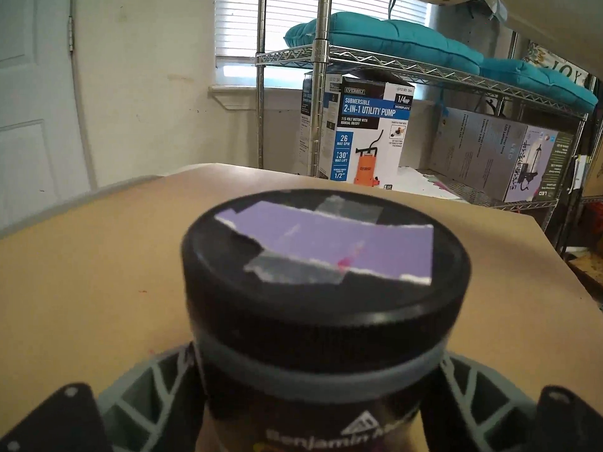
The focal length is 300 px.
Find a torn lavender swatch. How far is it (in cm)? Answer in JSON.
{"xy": [396, 252], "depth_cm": 7.1}
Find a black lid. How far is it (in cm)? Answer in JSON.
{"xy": [359, 323], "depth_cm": 5.3}
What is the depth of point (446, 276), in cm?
6.5
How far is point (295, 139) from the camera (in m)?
1.061
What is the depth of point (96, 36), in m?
0.689
